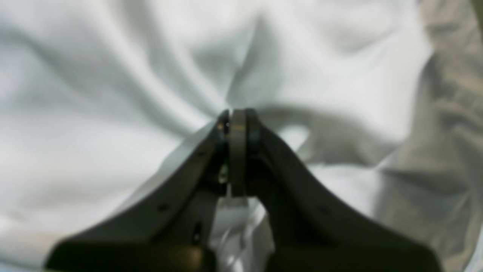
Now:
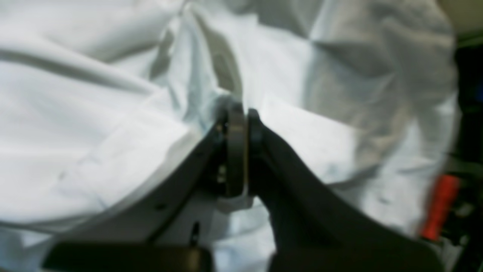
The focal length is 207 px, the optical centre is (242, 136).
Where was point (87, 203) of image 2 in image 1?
out of view
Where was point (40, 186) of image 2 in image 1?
out of view
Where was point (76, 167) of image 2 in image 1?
out of view
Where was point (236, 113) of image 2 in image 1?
on the gripper
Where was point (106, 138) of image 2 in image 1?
out of view
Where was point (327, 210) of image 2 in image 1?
on the gripper
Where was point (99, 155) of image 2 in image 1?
out of view
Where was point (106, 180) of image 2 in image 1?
out of view
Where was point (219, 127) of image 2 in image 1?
on the gripper
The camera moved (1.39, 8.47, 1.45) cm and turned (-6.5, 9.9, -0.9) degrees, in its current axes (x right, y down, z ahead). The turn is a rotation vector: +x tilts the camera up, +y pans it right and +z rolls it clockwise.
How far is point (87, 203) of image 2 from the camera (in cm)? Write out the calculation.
In image 1: out of view, so can't triangulate
Depth by eye ≈ 10.5 cm
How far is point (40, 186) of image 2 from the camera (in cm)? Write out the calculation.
In image 1: out of view, so can't triangulate
Depth by eye ≈ 10.1 cm
